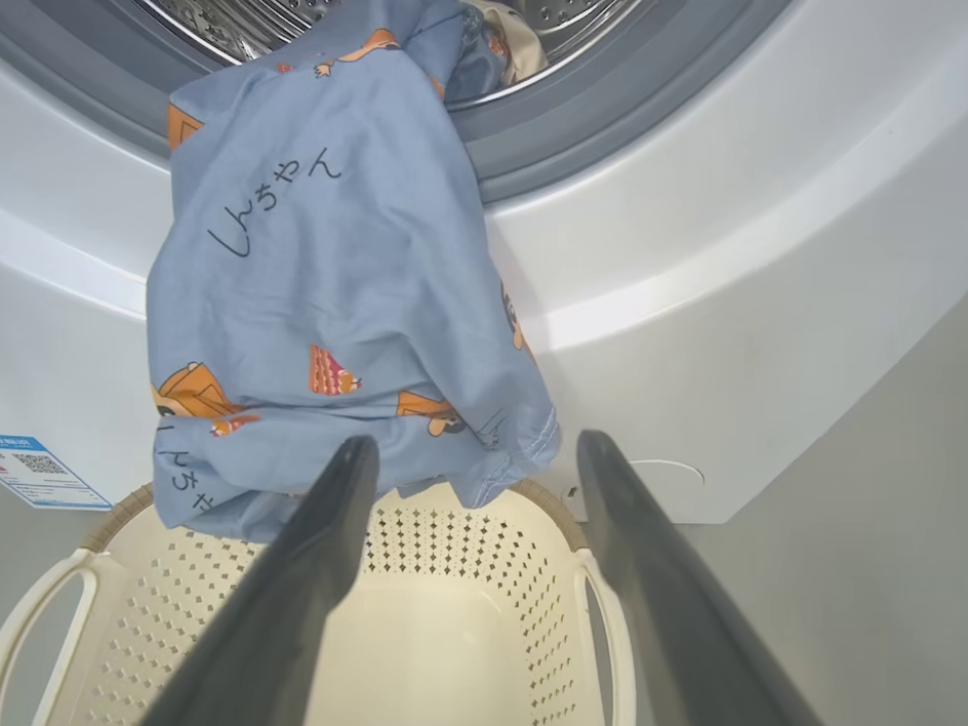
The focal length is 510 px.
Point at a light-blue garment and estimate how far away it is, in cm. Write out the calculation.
Pixel: (334, 329)
Edges: (148, 294), (486, 244)
Size in pixels = √((486 − 148)² + (294 − 244)²) = 342 px
Actual size ≈ 12.1 cm
Depth = focal length × actual size / size in pixels = 510 × 12.1 / 342 = 18.0 cm
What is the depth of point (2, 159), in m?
0.186
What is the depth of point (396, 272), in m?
0.182
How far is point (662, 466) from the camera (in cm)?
33.7
